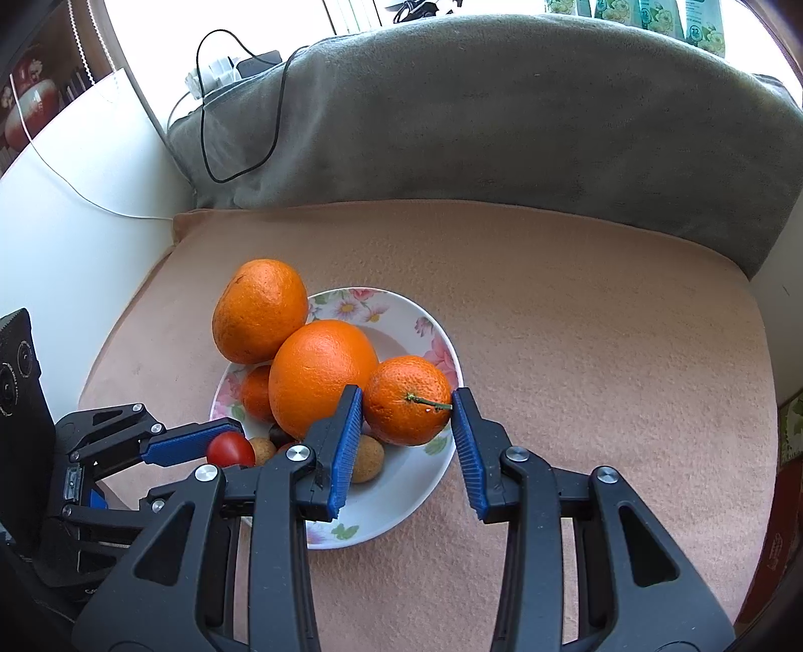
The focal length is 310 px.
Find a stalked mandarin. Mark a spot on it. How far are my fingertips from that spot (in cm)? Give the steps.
Where the fingertips would meet: at (405, 402), depth ≈ 12.9 cm
Stalked mandarin: at (402, 406), depth ≈ 10.9 cm
Forward = object depth - fingertip depth = 10.9 - 12.9 = -2.0 cm
Right of the fingertips ≈ -0.1 cm
Down from the fingertips ≈ -0.4 cm
Total distance = sqrt(forward^2 + right^2 + down^2) = sqrt((-2.0)^2 + (-0.1)^2 + (-0.4)^2) = 2.0 cm
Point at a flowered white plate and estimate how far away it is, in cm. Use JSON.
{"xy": [397, 507], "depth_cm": 13.0}
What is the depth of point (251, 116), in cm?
26.2
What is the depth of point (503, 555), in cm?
12.0
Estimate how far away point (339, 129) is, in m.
0.240
